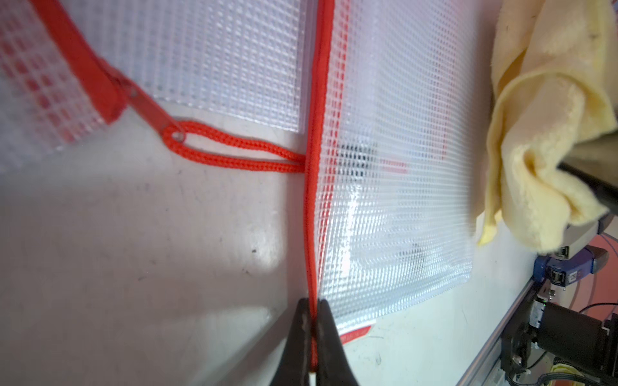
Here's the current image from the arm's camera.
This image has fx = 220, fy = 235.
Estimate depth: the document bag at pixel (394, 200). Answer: 116 millimeters
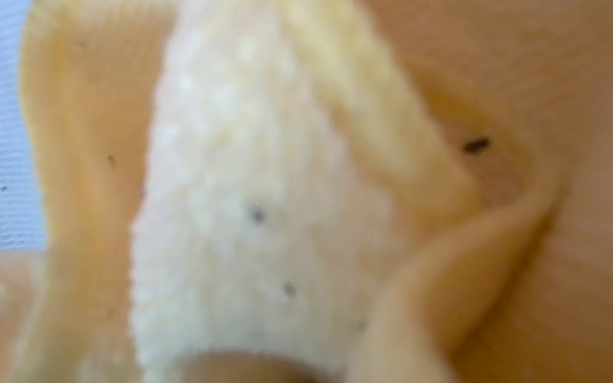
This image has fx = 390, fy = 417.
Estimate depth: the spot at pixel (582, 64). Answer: 61 millimeters
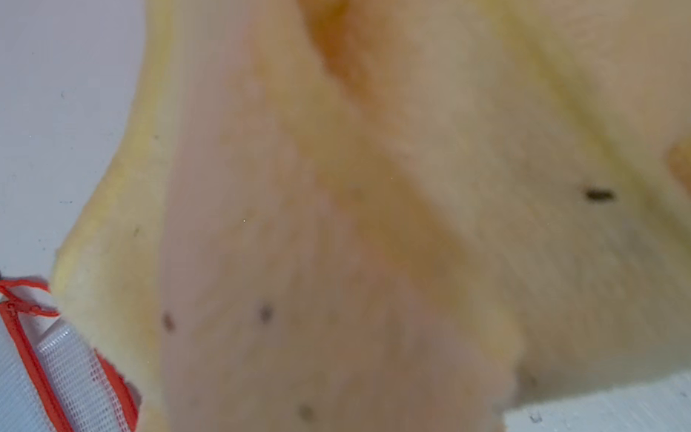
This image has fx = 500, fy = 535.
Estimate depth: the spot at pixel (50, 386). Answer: 304 millimeters
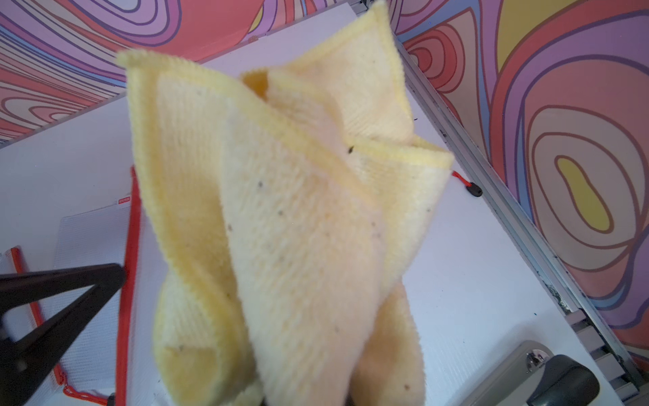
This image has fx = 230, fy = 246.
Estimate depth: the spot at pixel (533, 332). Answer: 278 millimeters
